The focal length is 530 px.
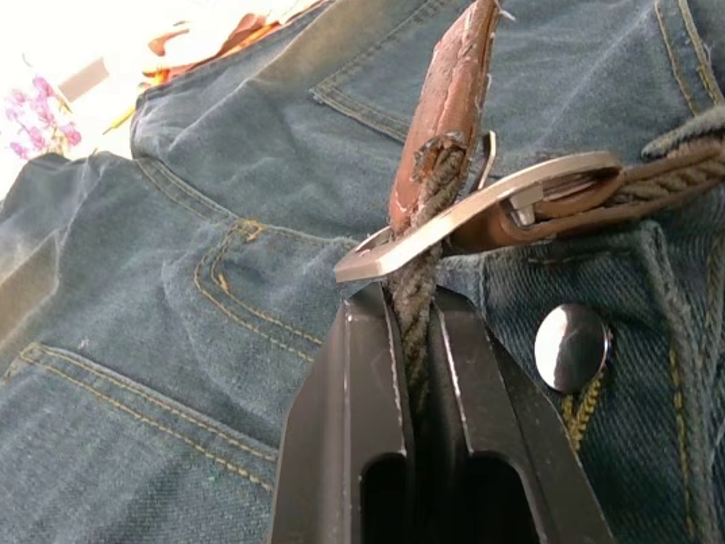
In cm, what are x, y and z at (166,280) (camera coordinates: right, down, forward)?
(-7.8, 0.3, 20.9)

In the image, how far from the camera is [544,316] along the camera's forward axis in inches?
3.97

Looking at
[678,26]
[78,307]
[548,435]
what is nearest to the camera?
[548,435]

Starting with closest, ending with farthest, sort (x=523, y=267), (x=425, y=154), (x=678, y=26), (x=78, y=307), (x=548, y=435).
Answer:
(x=548, y=435) < (x=425, y=154) < (x=523, y=267) < (x=678, y=26) < (x=78, y=307)

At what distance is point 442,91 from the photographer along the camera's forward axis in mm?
89

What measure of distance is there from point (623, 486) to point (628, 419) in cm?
1.0

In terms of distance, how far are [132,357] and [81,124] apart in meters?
0.305

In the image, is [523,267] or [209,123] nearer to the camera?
[523,267]

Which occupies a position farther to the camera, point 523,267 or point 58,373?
point 58,373

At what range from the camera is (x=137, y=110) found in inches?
16.18

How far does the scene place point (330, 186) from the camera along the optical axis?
0.207 meters

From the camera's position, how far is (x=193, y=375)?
164 millimetres

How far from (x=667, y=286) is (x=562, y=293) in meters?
0.018

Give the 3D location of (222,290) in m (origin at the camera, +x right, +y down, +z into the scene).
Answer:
(-0.049, 0.007, 0.186)

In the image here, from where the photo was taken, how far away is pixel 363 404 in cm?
6.2

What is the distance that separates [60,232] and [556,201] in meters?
0.267

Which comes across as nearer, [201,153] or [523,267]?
[523,267]

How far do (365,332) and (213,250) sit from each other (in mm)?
150

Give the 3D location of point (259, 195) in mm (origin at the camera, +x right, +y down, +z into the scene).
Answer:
(-44, -33, 226)

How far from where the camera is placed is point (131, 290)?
0.217 metres

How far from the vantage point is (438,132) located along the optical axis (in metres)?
0.083

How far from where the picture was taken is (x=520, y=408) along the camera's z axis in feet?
0.213

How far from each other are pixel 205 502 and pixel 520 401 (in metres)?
0.093
